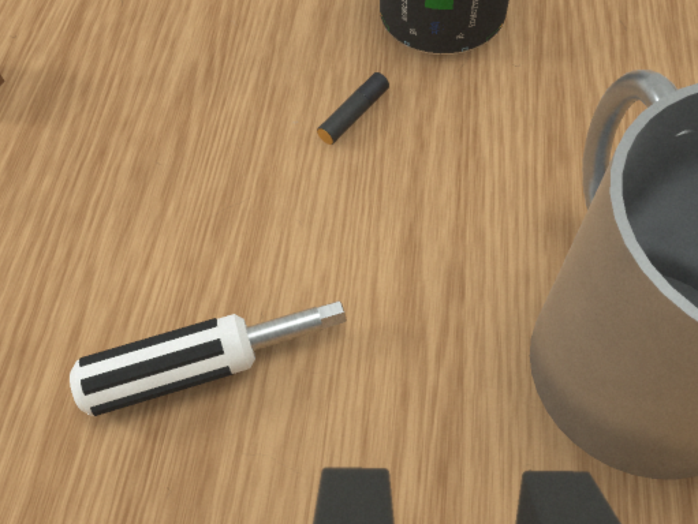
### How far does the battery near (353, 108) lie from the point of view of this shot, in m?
Around 0.337 metres.

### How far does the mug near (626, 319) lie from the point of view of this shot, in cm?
That's 19.1 centimetres.

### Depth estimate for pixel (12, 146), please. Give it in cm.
Approximately 34.6 centimetres.

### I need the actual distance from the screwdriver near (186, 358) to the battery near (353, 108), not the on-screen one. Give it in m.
~0.146 metres

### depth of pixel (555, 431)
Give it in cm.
Approximately 26.9 centimetres.

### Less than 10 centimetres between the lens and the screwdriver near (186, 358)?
no

